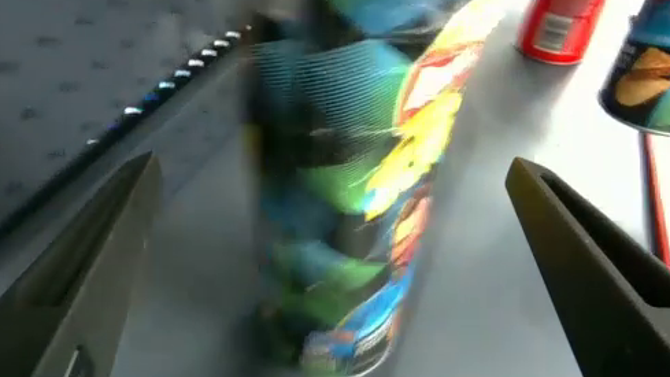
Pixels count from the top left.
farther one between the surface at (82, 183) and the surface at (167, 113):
the surface at (167, 113)
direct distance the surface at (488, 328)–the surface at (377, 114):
15.6 cm
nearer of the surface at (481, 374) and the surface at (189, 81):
the surface at (481, 374)
